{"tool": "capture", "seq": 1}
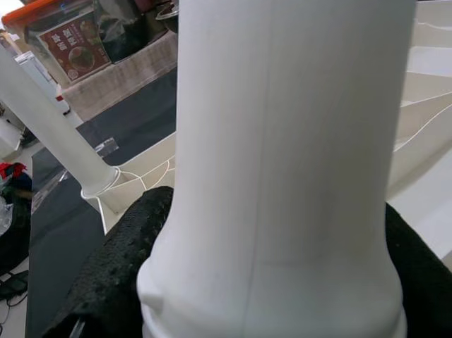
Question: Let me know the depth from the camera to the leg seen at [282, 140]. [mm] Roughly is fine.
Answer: About 58 millimetres.

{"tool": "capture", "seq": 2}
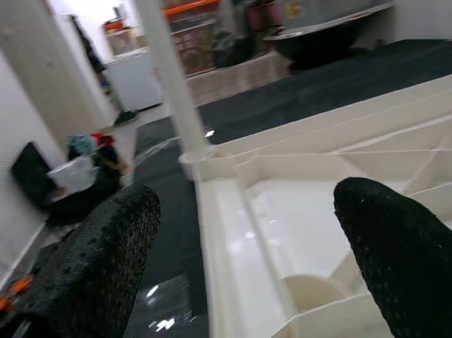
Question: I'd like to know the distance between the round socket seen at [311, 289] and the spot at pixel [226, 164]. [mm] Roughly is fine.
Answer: About 237 millimetres.

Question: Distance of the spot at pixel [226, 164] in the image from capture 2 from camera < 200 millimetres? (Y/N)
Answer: N.

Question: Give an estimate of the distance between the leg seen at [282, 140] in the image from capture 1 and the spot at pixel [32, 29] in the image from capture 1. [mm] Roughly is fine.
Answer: About 1176 millimetres.

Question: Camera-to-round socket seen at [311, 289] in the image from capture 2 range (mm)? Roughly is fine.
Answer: About 194 millimetres.

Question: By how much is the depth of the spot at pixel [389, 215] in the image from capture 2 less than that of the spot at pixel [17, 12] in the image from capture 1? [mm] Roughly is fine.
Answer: 827 millimetres.

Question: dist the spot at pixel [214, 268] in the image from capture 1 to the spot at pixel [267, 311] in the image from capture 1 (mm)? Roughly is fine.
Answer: About 14 millimetres.

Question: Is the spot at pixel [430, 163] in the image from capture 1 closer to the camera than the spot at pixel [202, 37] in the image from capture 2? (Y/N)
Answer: Y.

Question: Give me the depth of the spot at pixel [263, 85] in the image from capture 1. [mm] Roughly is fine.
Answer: About 58 millimetres.

